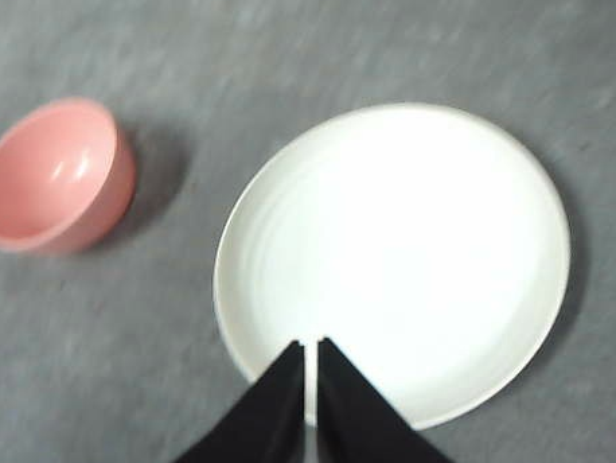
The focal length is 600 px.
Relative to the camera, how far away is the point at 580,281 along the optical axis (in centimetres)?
32.3

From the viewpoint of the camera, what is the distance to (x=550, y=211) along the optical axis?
32.4 cm

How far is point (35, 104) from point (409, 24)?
1.141 ft

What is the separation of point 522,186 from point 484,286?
0.060 metres

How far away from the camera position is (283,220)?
39.6cm

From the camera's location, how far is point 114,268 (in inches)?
17.19

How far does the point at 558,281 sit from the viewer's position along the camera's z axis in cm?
30.4

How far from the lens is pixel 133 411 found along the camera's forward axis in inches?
14.93

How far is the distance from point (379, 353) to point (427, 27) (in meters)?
0.243

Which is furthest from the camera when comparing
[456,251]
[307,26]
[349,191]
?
[307,26]

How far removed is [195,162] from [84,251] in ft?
0.350

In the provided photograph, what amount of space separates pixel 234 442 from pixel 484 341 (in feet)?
0.854

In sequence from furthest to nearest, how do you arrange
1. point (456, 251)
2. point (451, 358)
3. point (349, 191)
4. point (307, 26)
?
point (307, 26) → point (349, 191) → point (456, 251) → point (451, 358)

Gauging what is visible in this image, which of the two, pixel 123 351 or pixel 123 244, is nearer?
pixel 123 351

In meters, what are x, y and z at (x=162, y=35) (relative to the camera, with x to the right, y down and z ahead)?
(-0.131, -0.176, 0.541)

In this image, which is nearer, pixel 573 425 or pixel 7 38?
pixel 573 425

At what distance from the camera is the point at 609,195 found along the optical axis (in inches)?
13.31

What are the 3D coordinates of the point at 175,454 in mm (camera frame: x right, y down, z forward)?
(-77, 129, 358)

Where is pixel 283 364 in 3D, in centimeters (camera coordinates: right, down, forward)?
(-0.4, 2.4, 10.9)

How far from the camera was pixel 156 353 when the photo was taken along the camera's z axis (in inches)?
15.44

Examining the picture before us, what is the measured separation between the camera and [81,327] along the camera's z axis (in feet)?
1.387

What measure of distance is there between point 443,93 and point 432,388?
0.198 metres

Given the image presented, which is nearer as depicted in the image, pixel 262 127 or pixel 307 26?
pixel 262 127
